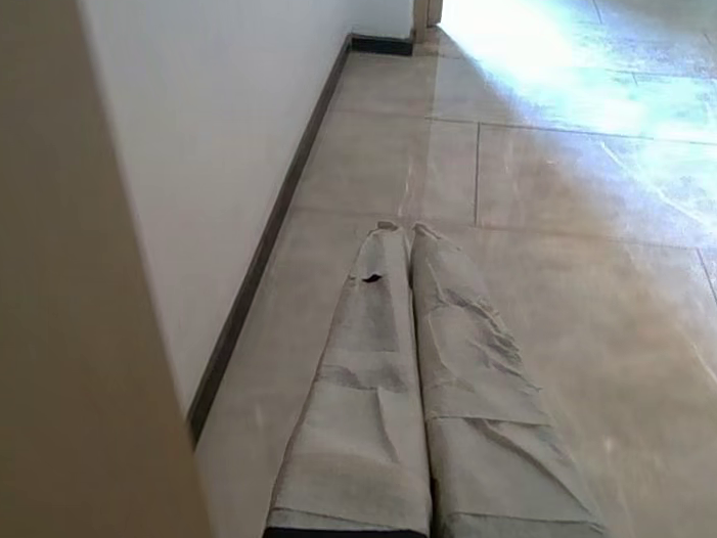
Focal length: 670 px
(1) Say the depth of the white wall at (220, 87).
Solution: 870 millimetres
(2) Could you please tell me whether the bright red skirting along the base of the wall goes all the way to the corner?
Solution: The skirting does reach the corner, but it is dark rather than bright red.
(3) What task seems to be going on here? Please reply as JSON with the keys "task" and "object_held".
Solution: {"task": "unclear; the gripper is pointed over an open floor beside a wall", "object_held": null}
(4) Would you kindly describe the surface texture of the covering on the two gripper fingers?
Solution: Wrinkled and creased
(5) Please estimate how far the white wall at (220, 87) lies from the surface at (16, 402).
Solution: 730 millimetres
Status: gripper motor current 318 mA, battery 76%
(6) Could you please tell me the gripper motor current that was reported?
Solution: 318 mA
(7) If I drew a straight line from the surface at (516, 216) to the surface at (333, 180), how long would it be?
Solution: 374 millimetres
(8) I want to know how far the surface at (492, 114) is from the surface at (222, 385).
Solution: 997 millimetres
